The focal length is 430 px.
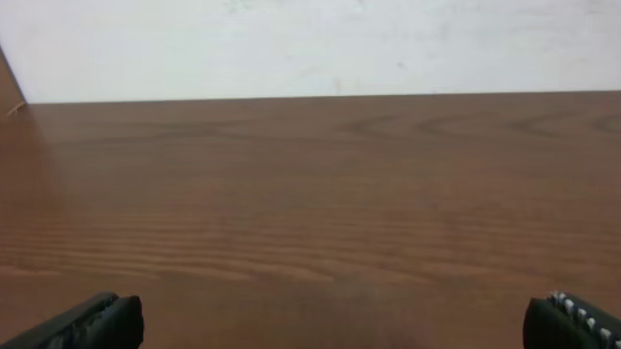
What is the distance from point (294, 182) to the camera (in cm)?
43.8

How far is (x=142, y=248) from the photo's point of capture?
0.375m

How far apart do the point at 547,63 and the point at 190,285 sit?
1.709 ft

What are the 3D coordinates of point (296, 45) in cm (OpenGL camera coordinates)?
(-1.8, 17.6, -58.2)

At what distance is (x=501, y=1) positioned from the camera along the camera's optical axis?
519 mm

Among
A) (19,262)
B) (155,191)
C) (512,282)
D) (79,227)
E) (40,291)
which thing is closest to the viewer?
(512,282)

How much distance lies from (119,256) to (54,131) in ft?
1.050

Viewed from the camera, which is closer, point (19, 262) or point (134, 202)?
point (19, 262)

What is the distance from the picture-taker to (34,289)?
0.346 meters

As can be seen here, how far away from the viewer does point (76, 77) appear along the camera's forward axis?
0.650 meters

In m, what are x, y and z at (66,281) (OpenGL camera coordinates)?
(-0.193, -0.084, -0.350)

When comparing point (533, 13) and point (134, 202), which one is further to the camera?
point (533, 13)

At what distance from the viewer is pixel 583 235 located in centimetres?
33.5

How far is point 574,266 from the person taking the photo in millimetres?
309

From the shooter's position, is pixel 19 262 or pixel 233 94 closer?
pixel 19 262

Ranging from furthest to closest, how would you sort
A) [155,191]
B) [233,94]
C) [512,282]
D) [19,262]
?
[233,94] → [155,191] → [19,262] → [512,282]

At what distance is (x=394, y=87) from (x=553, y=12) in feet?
0.726

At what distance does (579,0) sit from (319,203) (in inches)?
16.57

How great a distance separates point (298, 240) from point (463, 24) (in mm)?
371

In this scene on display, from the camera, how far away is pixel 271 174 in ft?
1.487

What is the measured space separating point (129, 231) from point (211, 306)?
130 mm

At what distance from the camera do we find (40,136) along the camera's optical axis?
588mm

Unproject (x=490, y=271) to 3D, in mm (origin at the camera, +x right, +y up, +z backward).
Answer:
(135, -73, -313)
